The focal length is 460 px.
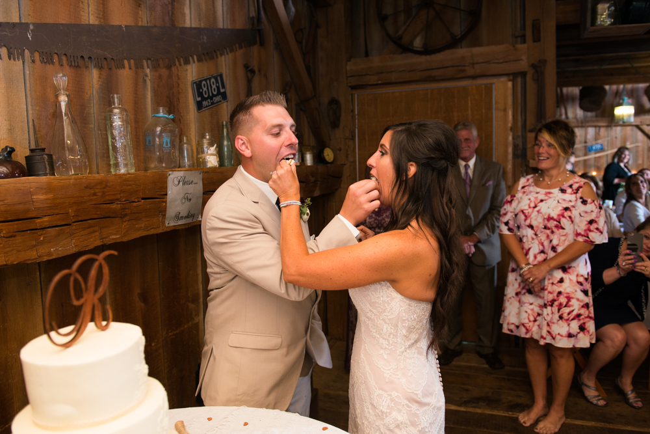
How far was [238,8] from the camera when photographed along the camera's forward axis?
8.48 ft

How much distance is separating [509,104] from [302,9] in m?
1.84

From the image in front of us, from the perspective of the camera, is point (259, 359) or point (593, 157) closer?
point (259, 359)

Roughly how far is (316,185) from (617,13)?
2.64 m

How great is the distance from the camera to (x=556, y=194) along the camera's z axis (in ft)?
8.54

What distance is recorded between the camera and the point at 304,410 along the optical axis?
5.72ft

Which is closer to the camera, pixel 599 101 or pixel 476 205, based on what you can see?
pixel 476 205

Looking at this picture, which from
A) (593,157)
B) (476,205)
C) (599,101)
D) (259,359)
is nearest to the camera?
(259,359)

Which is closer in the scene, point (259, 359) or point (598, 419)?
point (259, 359)

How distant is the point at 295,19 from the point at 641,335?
321 centimetres

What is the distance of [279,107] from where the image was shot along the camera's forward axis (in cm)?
167

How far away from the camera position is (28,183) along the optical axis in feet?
3.67

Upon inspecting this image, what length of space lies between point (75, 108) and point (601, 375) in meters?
3.66

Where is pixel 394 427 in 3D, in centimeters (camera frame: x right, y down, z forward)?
(22, 66, 143)

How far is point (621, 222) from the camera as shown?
4992 mm

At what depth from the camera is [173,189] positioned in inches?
67.1

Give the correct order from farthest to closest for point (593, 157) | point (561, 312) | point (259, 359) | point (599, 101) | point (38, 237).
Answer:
point (593, 157) > point (599, 101) > point (561, 312) > point (259, 359) > point (38, 237)

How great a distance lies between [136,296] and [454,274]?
1215 mm

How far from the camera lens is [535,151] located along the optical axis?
273 centimetres

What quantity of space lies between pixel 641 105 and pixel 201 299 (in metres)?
10.7

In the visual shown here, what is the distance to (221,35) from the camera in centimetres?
237

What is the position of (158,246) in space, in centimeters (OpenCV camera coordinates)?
(-71, 12, 194)

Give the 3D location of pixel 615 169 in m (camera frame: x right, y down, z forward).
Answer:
(4.26, -0.70, 6.72)
